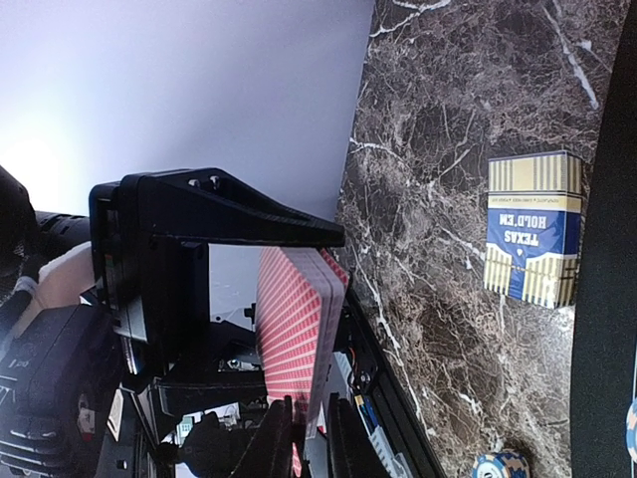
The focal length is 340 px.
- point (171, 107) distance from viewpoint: 0.464 metres.
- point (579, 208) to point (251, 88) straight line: 0.458 metres.
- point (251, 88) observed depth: 0.478 metres.
